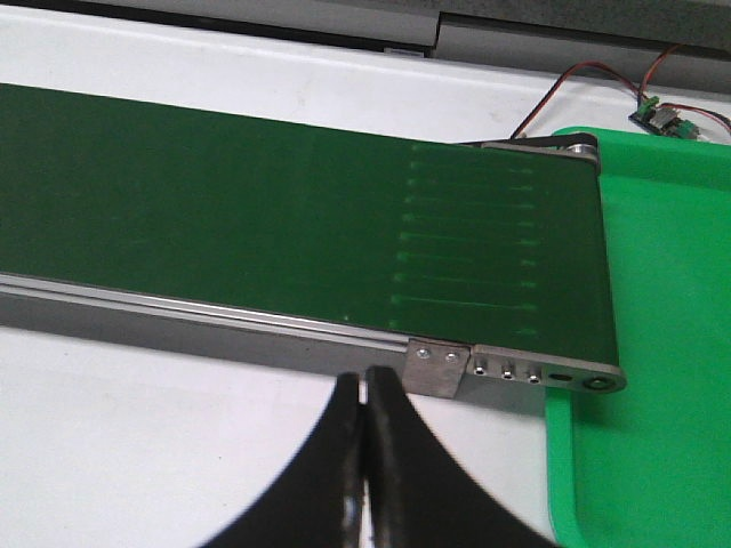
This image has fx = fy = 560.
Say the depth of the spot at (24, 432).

32.8 centimeters

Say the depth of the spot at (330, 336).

30.5 centimeters

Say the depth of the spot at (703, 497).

31.8 centimeters

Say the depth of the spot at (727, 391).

35.5 centimeters

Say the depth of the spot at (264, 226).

33.4 centimeters

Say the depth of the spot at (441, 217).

34.4 centimeters

